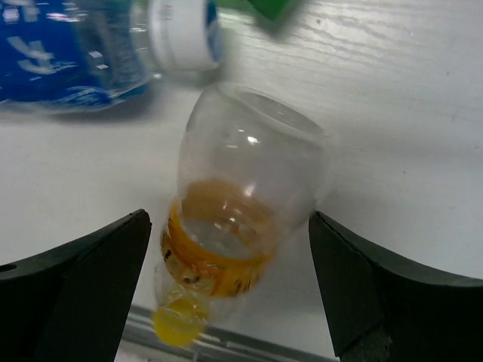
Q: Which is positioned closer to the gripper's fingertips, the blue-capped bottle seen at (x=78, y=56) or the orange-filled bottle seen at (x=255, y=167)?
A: The orange-filled bottle.
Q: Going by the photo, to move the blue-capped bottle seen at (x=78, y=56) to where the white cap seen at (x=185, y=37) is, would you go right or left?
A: Right.
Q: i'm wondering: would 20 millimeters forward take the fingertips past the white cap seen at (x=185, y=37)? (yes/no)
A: No.
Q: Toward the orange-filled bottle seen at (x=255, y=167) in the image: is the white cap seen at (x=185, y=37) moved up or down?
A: Down.
